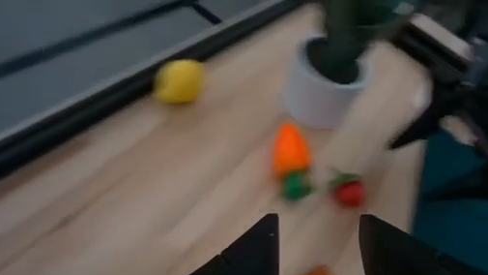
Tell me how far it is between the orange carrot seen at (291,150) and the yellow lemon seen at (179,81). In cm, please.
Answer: I'd say 14.2 centimeters.
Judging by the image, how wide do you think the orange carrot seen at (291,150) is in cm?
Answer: Roughly 3.8 centimeters.
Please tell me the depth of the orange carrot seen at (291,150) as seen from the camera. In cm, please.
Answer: The camera is 33.1 centimeters from the orange carrot seen at (291,150).
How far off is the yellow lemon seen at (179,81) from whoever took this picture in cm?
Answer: Maybe 33.6 centimeters.
